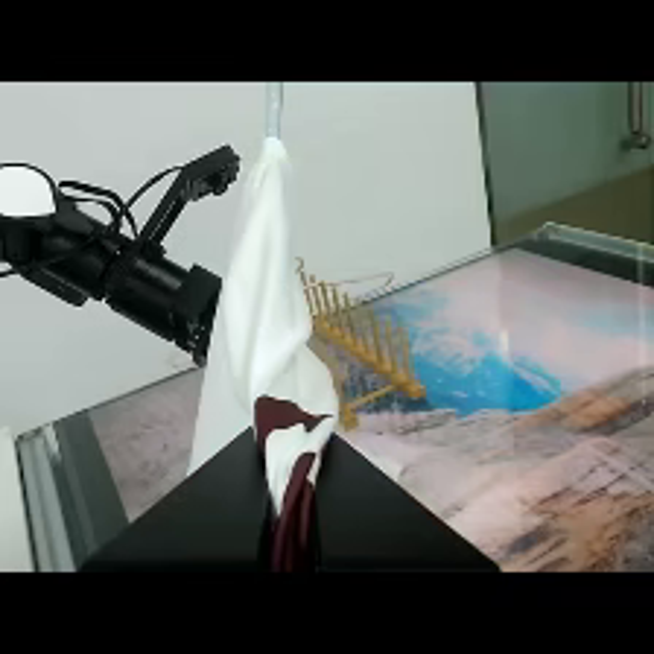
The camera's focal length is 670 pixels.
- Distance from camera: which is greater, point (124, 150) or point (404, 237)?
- Point (404, 237).
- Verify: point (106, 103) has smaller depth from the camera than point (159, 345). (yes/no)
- Yes.
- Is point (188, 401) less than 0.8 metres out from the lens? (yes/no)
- No.
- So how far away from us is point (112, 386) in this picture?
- 1.101 metres.
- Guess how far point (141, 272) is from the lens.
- 0.570 metres.
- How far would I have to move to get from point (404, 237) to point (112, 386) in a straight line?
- 0.592 metres.
